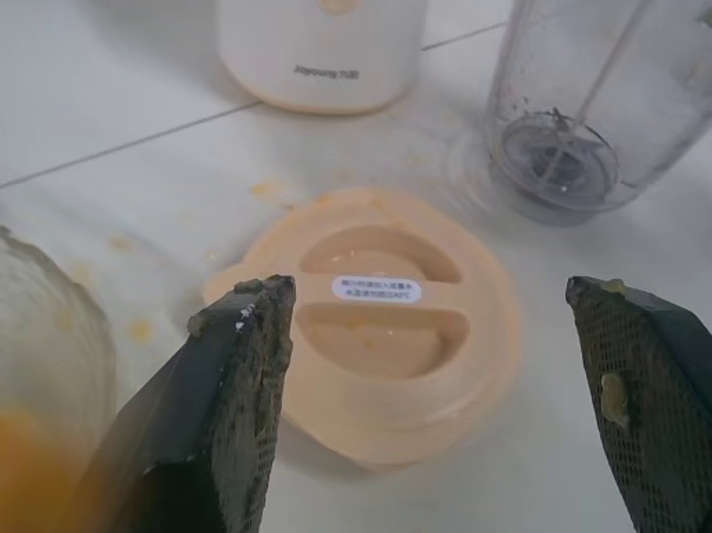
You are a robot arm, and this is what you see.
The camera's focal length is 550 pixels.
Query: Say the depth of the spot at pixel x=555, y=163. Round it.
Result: 27 centimeters
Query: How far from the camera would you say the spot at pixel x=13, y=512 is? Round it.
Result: 16 centimeters
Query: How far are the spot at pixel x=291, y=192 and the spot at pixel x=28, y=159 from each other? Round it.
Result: 13 centimeters
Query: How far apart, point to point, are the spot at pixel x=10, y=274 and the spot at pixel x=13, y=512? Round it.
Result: 8 centimeters
